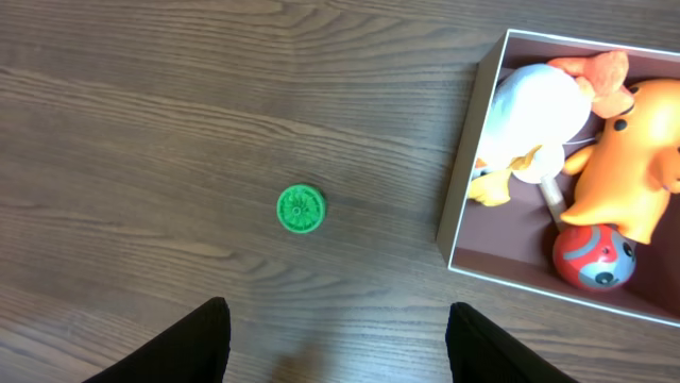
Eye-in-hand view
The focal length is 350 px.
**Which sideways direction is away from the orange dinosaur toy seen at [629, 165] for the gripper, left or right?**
left

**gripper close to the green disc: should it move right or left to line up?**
left

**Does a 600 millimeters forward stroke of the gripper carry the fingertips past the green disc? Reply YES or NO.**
YES

